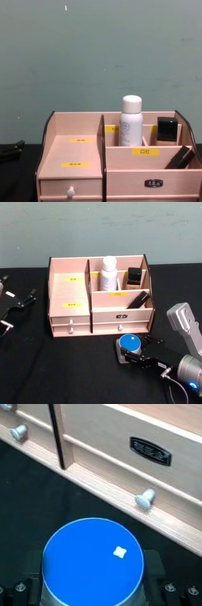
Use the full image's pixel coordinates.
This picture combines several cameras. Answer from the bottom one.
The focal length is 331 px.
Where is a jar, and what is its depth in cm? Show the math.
Position in the image: (92, 567)
Endpoints: (42, 573), (142, 573)
Span in pixels = 142 - 42 = 100 px
Real span ~ 4.5 cm
Depth = focal length * real span / span in pixels = 331 * 4.5 / 100 = 14.9 cm
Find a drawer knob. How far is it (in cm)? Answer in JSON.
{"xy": [144, 500], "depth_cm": 23.0}
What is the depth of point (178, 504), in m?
0.221
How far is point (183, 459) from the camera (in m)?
0.189
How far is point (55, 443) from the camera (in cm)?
26.6
